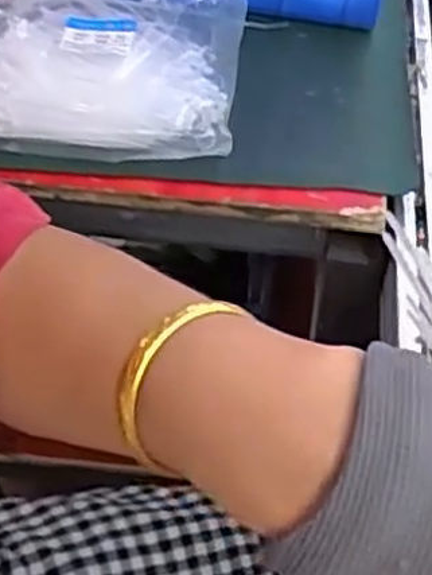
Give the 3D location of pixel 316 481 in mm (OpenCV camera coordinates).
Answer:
(27, 50, 234)

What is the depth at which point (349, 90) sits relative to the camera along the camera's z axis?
677 mm

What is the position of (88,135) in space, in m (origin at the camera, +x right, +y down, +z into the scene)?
(-0.090, -0.108, 0.615)

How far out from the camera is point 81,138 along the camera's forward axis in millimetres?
617

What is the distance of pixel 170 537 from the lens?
0.68 m

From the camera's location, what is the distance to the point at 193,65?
657 millimetres

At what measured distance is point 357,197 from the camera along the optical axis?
606mm

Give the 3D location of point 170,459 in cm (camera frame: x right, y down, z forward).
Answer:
(-1.3, 5.2, 28.4)

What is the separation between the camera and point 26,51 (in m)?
0.65

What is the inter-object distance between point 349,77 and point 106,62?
0.635 feet

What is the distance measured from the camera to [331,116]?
66.4 cm

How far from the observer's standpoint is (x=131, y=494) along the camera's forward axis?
2.343ft

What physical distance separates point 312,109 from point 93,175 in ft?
0.58

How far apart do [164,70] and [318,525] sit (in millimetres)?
485

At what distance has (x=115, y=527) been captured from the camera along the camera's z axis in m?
0.67
